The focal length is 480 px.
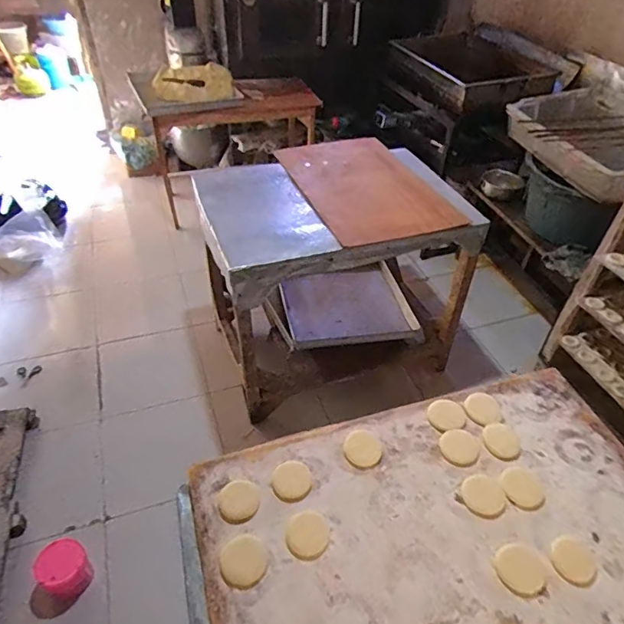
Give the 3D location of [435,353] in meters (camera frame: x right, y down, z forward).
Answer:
(0.495, 0.165, 1.920)

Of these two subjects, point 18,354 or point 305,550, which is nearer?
point 305,550

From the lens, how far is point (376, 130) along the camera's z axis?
259.1cm

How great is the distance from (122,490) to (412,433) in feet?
4.197

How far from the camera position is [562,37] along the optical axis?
7.409 feet

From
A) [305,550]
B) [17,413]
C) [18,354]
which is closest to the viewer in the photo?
[305,550]

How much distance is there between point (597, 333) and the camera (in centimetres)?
187.1

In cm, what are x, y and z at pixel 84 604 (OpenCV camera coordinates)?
(-65.0, 83.8, 138.4)

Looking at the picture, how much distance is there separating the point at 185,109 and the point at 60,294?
1159 mm

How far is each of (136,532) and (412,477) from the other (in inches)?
47.39

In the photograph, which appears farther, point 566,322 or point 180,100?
point 180,100

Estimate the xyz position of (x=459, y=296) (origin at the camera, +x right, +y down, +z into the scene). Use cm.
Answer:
(54.7, -5.8, 177.0)

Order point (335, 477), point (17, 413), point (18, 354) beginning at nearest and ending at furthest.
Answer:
point (335, 477)
point (17, 413)
point (18, 354)

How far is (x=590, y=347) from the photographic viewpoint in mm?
1831

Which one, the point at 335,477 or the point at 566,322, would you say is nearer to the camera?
the point at 335,477

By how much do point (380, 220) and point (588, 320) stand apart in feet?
3.455

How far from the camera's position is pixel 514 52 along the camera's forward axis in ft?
8.062

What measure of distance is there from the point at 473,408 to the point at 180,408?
4.676 ft

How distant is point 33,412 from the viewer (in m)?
1.768

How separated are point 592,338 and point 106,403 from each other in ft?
6.374

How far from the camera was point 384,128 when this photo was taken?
2568 millimetres

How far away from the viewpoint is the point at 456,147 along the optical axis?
2300 mm

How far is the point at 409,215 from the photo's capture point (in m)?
1.499
